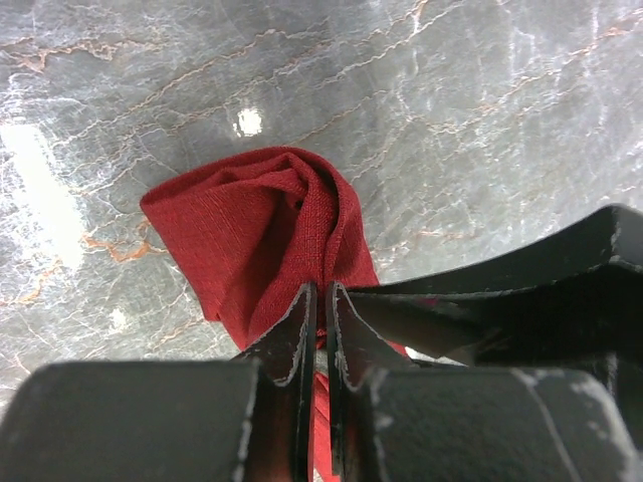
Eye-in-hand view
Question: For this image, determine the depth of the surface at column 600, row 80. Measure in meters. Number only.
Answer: 0.267

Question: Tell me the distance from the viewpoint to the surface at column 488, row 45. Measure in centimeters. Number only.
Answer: 21.9

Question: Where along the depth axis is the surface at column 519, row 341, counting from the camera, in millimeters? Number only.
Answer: 139

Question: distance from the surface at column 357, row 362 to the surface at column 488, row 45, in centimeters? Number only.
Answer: 21.2

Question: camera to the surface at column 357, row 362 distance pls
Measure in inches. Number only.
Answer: 3.1

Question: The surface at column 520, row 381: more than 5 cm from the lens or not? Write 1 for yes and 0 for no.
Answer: 0

